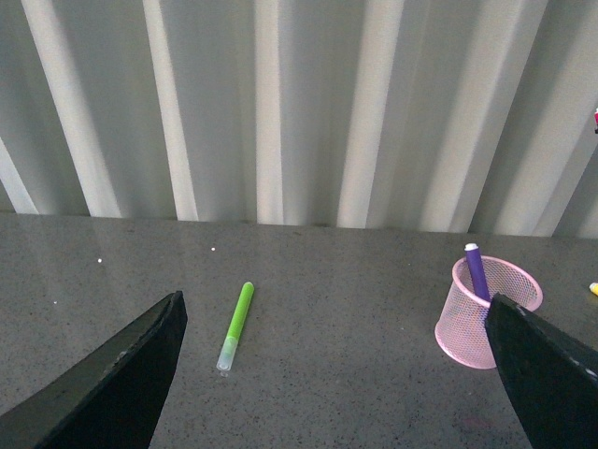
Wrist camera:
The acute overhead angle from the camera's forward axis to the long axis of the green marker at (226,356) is 5 degrees.
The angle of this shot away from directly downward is 60 degrees.
